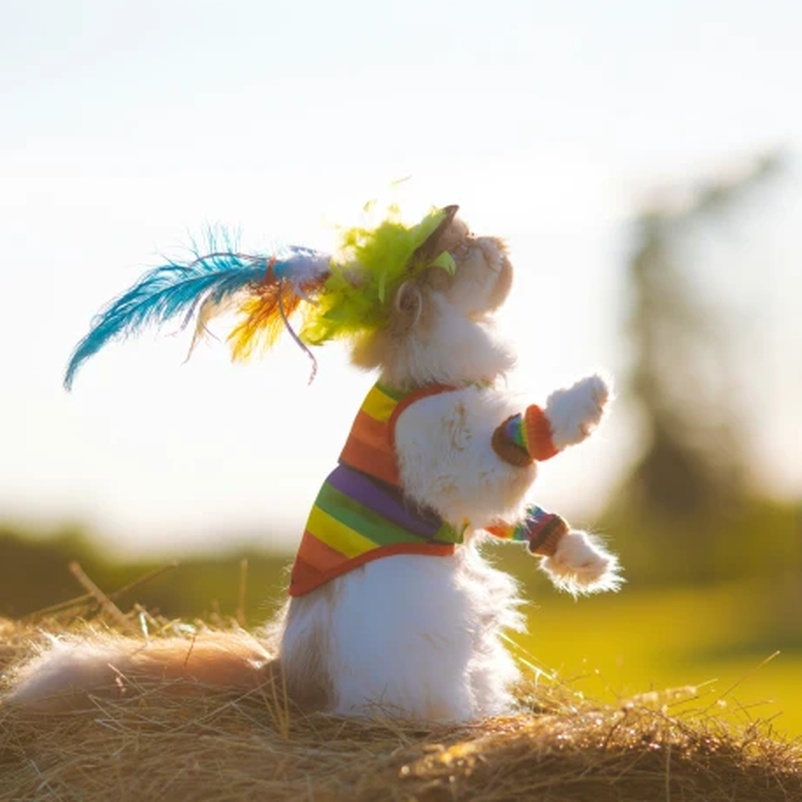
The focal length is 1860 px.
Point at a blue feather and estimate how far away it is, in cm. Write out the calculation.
Location: (183, 293)
Edge pixels: (71, 357), (309, 251)
Apparent size = √((309 - 71)² + (357 - 251)²) = 261 px
True size ≈ 22.3 cm
Depth = focal length × true size / apparent size = 1860 × 22.3 / 261 = 158.9 cm
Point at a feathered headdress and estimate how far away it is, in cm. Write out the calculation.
Location: (279, 290)
Edge pixels: (79, 343), (448, 255)
Apparent size = √((448 - 79)² + (343 - 255)²) = 379 px
True size ≈ 32.2 cm
Depth = focal length × true size / apparent size = 1860 × 32.2 / 379 = 158.0 cm
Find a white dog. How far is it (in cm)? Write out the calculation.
Location: (399, 523)
Edge pixels: (246, 687), (509, 265)
Apparent size = √((509 - 246)² + (687 - 265)²) = 497 px
True size ≈ 41.6 cm
Depth = focal length × true size / apparent size = 1860 × 41.6 / 497 = 155.7 cm
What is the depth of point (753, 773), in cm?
143.2
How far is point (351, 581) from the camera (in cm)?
155.6
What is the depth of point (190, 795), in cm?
136.9
